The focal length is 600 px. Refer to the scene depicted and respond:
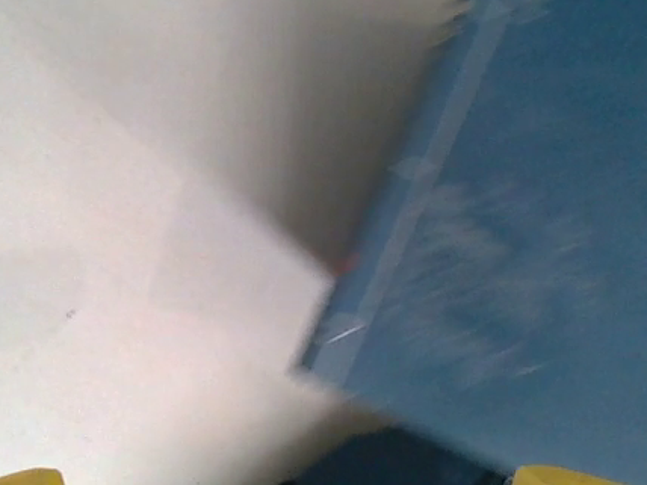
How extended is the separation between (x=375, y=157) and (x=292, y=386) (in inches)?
4.29

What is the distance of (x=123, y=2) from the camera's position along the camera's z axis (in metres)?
0.207

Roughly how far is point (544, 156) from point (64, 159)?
153 mm

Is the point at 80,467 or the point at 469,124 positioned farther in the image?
the point at 80,467

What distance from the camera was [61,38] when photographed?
196mm

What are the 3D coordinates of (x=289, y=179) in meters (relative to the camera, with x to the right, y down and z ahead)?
(-0.015, -0.026, 0.250)

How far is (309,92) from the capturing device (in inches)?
9.92

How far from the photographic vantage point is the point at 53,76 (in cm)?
19.5

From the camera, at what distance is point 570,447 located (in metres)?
0.172

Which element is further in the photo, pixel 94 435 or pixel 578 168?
pixel 94 435

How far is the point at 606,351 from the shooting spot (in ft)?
0.566

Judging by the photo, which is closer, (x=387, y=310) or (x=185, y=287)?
(x=387, y=310)

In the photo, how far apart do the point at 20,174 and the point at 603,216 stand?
0.594ft

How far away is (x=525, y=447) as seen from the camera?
171mm

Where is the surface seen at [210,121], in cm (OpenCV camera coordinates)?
(-4.4, -4.6, 22.8)

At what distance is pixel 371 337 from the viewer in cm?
17.0

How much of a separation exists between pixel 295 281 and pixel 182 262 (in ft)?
0.172

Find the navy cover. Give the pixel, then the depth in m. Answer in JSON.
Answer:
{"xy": [551, 218], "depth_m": 0.173}
